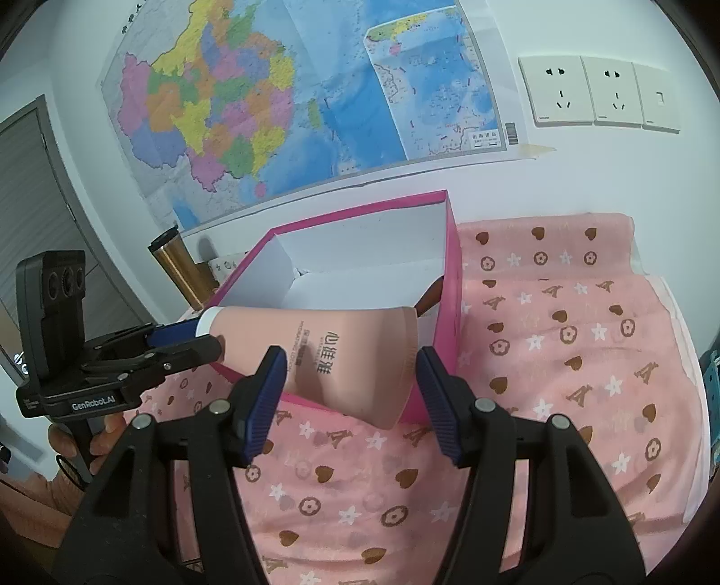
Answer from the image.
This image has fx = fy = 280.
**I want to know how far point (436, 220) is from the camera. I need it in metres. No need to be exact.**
Somewhere near 0.34 metres.

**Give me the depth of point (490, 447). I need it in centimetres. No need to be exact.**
The camera is 6 centimetres from point (490, 447).

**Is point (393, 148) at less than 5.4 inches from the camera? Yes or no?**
no

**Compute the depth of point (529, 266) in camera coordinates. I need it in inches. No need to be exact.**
12 inches, roughly.

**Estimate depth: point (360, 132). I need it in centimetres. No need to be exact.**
I'd estimate 33 centimetres.

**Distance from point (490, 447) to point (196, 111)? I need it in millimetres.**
599 millimetres or so.

